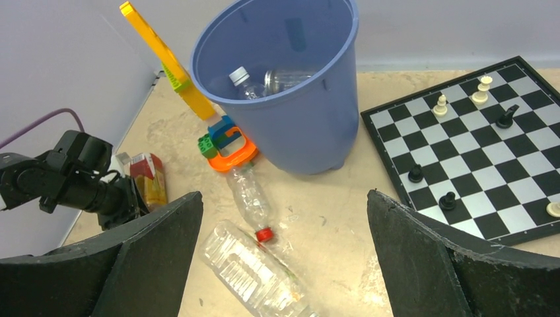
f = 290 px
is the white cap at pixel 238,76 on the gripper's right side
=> Nope
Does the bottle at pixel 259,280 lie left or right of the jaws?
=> Left
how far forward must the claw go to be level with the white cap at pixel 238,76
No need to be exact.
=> 0.36 m
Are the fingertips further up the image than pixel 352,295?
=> Yep
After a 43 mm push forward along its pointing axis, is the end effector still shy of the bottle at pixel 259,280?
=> Yep
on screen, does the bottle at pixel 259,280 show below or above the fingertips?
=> Below
